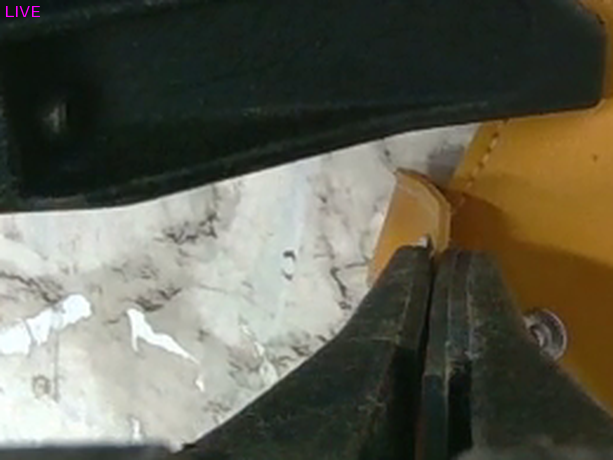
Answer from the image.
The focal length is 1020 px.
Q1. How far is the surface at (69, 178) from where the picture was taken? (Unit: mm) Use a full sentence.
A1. As far as I can tell, the surface at (69, 178) is 130 millimetres from the camera.

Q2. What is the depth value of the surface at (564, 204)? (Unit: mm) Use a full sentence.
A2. As far as I can tell, the surface at (564, 204) is 150 millimetres from the camera.

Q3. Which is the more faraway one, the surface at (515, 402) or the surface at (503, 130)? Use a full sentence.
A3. Of the surface at (515, 402) and the surface at (503, 130), the camera is farther from the surface at (503, 130).

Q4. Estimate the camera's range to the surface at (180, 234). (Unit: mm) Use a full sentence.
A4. From the lens, the surface at (180, 234) is about 222 millimetres away.

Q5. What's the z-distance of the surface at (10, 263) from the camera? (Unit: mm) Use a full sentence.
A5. The z-distance from the camera to the surface at (10, 263) is 255 millimetres.

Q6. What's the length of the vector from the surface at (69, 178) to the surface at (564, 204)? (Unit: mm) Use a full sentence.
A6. The surface at (69, 178) and the surface at (564, 204) are 69 millimetres apart.

